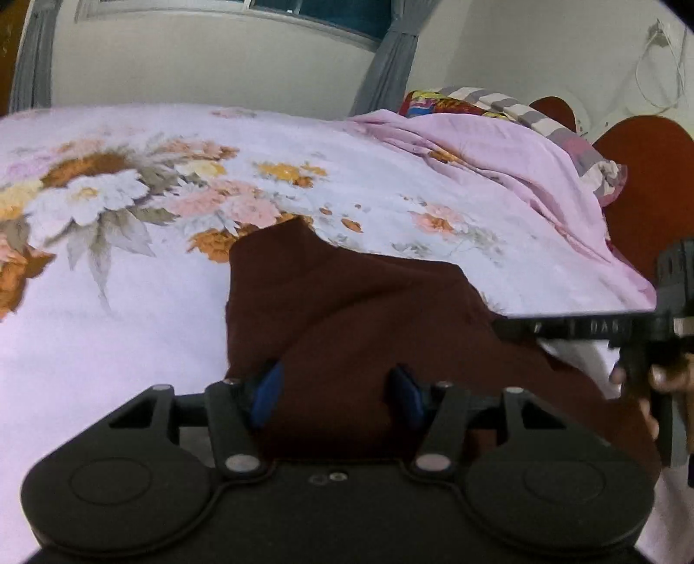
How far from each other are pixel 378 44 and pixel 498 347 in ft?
5.965

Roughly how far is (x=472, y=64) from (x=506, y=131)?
3.957 ft

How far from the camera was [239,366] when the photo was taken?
14.3 centimetres

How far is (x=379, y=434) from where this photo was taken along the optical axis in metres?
0.127

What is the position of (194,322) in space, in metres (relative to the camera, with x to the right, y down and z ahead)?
(-0.079, 0.016, 0.164)

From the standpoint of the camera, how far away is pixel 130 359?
133 millimetres

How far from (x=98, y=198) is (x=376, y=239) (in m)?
0.273

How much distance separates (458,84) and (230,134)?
5.360 ft

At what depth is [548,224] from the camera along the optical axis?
61.3cm

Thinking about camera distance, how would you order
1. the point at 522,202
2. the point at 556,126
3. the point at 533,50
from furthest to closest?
the point at 533,50 → the point at 556,126 → the point at 522,202

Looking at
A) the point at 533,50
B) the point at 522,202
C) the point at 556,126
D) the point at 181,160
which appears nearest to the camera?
the point at 181,160

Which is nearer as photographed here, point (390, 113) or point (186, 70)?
point (390, 113)

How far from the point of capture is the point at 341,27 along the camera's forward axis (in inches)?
49.76

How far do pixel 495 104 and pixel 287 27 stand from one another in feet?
3.620

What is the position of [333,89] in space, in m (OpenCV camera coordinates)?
(-0.029, -1.069, 1.459)

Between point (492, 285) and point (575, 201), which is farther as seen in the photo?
point (575, 201)

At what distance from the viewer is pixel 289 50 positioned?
125.5cm

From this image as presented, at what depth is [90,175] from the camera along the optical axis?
26.5 centimetres

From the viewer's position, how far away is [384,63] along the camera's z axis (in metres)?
1.354

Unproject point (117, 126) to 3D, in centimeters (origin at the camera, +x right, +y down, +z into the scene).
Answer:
(-40.3, -30.5, 43.0)

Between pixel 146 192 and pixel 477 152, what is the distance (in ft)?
2.312

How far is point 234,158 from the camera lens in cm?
39.1

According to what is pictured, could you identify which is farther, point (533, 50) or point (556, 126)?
point (533, 50)
